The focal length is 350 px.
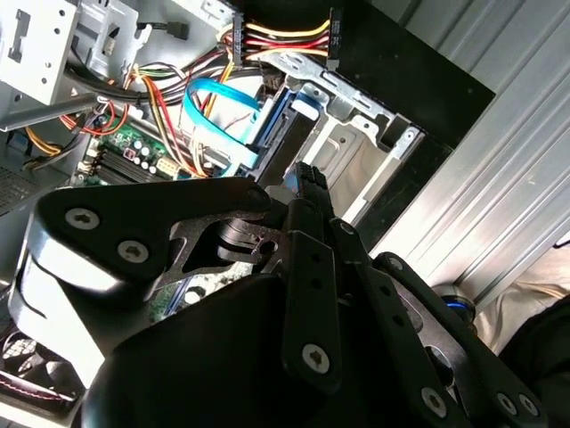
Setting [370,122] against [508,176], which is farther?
[508,176]

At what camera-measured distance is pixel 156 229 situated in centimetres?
8.1

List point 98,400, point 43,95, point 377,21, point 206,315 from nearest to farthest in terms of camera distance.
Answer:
point 98,400, point 206,315, point 377,21, point 43,95

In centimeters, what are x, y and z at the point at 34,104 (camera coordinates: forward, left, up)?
(25.4, 18.2, 7.9)

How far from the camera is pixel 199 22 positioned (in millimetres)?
332

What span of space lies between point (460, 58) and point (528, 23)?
6.4 centimetres

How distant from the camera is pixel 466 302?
16.86 inches

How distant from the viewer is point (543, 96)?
349mm

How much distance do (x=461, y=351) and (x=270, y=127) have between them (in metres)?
0.166

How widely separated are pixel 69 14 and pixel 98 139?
0.197 m

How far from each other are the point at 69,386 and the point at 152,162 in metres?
0.236

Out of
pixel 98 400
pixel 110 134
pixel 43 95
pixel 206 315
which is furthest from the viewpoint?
pixel 110 134

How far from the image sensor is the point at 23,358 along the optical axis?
0.347 meters

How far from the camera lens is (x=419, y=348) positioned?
0.264 feet

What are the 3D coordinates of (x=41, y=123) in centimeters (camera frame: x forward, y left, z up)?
(37.3, 25.9, 9.5)

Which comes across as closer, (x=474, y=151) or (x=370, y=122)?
(x=370, y=122)

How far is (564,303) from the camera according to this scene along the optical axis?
672mm

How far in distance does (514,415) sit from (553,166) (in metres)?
0.393

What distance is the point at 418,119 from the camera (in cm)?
19.2

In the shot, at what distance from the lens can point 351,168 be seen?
36.1cm

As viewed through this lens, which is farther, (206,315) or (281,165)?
(281,165)

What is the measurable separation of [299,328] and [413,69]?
16.2cm

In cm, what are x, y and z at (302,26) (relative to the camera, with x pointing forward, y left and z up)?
(17.5, -0.9, 9.3)
